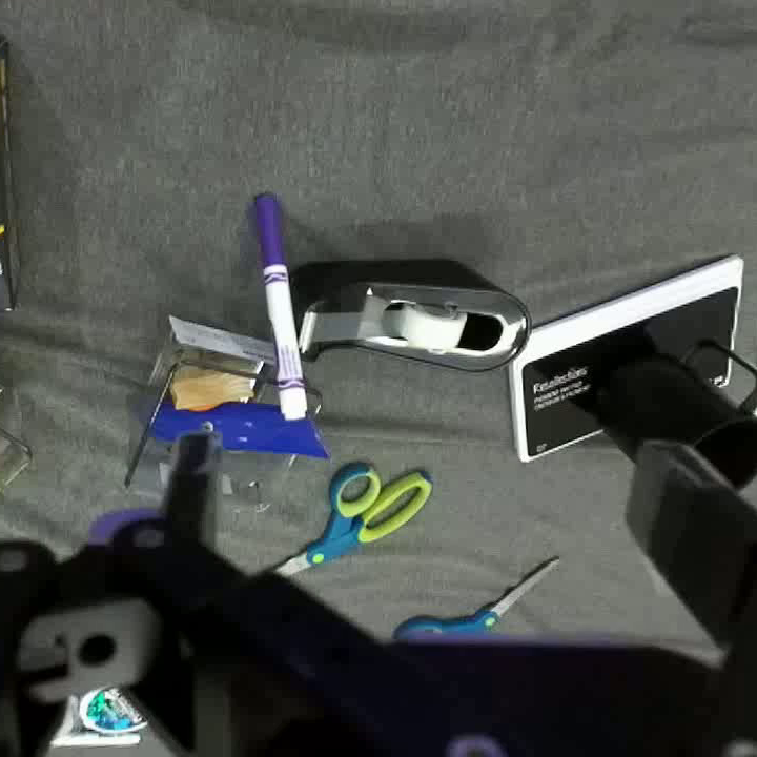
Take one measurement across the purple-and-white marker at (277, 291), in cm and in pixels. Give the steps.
True size: about 14.4 cm
Opposite edges: (264, 193), (295, 418)
Size in the image = sqrt((295 - 264)^2 + (418 - 193)^2) = 227 px
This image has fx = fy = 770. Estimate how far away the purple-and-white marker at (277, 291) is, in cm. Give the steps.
Distance from the camera = focal length * true size / size in the image = 770 * 14.4 / 227 = 48.8 cm
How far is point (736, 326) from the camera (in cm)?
64.1
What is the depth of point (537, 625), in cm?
81.1
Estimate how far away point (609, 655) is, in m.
0.094
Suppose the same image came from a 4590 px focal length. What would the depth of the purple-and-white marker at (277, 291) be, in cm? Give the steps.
Distance from the camera = focal length * true size / size in the image = 4590 * 14.4 / 227 = 291.2 cm
